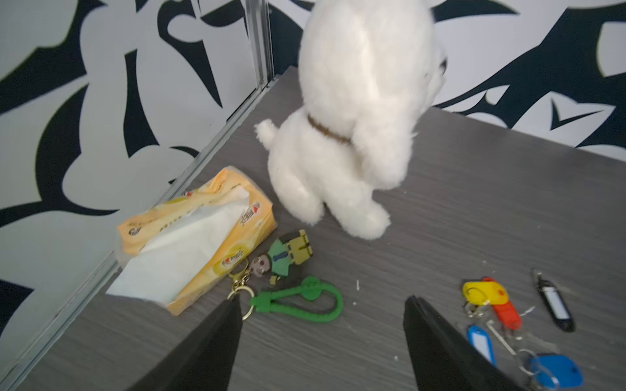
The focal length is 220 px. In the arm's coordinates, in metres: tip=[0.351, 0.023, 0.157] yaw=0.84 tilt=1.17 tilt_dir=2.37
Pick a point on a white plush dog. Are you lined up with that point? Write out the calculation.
White plush dog: at (351, 118)
Where the gripper would land if lowered vertically: (303, 350)
Offset right in the picture ≈ 0.023 m
Offset up in the picture ≈ 0.118 m
Picture right, in the arm's axes = (cos(yaw), sin(yaw)) = (cos(0.84), sin(0.84)) = (0.667, 0.745)
Picture up, in the arm's axes = (-sin(yaw), cos(yaw)) = (-0.745, 0.667)
Move = offset right × picture right + offset up × picture up = 0.023 × (0.667, 0.745) + 0.118 × (-0.745, 0.667) = (-0.073, 0.096) m
New position = tip + move = (0.351, 0.023) + (-0.073, 0.096) = (0.278, 0.119) m
Length of the move = √((-0.073)² + 0.096²) = 0.121 m
Lined up (within 0.02 m)? 0.121 ≥ 0.02, so no
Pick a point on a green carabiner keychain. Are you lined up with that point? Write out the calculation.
Green carabiner keychain: at (297, 304)
Where the gripper would land if lowered vertically: (303, 350)
Offset right in the picture ≈ -0.007 m
Offset up in the picture ≈ 0.037 m
Picture right, in the arm's axes = (cos(yaw), sin(yaw)) = (cos(0.84), sin(0.84)) = (0.667, 0.745)
Picture up, in the arm's axes = (-sin(yaw), cos(yaw)) = (-0.745, 0.667)
Move = offset right × picture right + offset up × picture up = -0.007 × (0.667, 0.745) + 0.037 × (-0.745, 0.667) = (-0.032, 0.019) m
New position = tip + move = (0.351, 0.023) + (-0.032, 0.019) = (0.319, 0.042) m
Length of the move = √((-0.032)² + 0.019²) = 0.037 m
Lined up (within 0.02 m)? 0.037 ≥ 0.02, so no
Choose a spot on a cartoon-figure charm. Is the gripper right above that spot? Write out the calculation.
Cartoon-figure charm: at (285, 258)
Where the gripper would land if lowered vertically: (303, 350)
Offset right in the picture ≈ -0.024 m
Offset up in the picture ≈ 0.074 m
Picture right, in the arm's axes = (cos(yaw), sin(yaw)) = (cos(0.84), sin(0.84)) = (0.667, 0.745)
Picture up, in the arm's axes = (-sin(yaw), cos(yaw)) = (-0.745, 0.667)
Move = offset right × picture right + offset up × picture up = -0.024 × (0.667, 0.745) + 0.074 × (-0.745, 0.667) = (-0.071, 0.031) m
New position = tip + move = (0.351, 0.023) + (-0.071, 0.031) = (0.280, 0.054) m
Length of the move = √((-0.071)² + 0.031²) = 0.077 m
Lined up (within 0.02 m)? 0.077 ≥ 0.02, so no
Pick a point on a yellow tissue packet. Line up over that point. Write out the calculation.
Yellow tissue packet: at (193, 237)
Where the gripper would land if lowered vertically: (303, 350)
Offset right in the picture ≈ -0.110 m
Offset up in the picture ≈ 0.078 m
Picture right, in the arm's axes = (cos(yaw), sin(yaw)) = (cos(0.84), sin(0.84)) = (0.667, 0.745)
Picture up, in the arm's axes = (-sin(yaw), cos(yaw)) = (-0.745, 0.667)
Move = offset right × picture right + offset up × picture up = -0.110 × (0.667, 0.745) + 0.078 × (-0.745, 0.667) = (-0.131, -0.030) m
New position = tip + move = (0.351, 0.023) + (-0.131, -0.030) = (0.220, -0.007) m
Length of the move = √((-0.131)² + (-0.030)²) = 0.134 m
Lined up before the move (within 0.02 m)? 0.134 ≥ 0.02, so no
